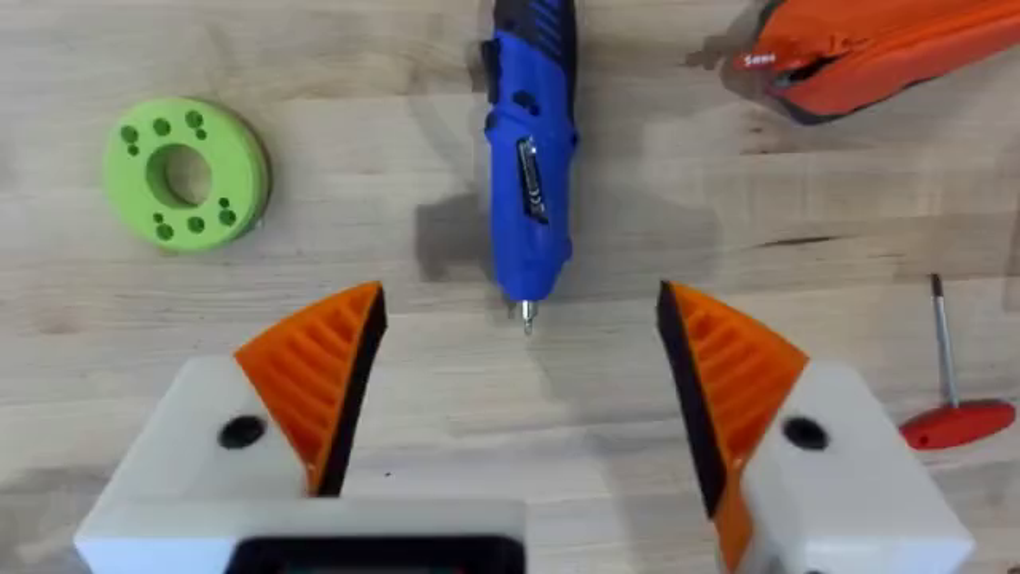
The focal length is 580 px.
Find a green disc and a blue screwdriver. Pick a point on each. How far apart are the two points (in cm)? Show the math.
Green disc: pixel (168, 125), depth ≈ 33.8 cm
Blue screwdriver: pixel (529, 55), depth ≈ 31.7 cm
Gap across the image ≈ 21.2 cm
Depth gap = 33.8 - 31.7 = 2.1 cm
Total distance = √(gap across the image² + depth gap²) = √(21.2² + 2.1²) = 21.3 cm
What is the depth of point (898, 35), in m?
0.279
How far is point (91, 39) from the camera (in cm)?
33.8
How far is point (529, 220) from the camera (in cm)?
33.0
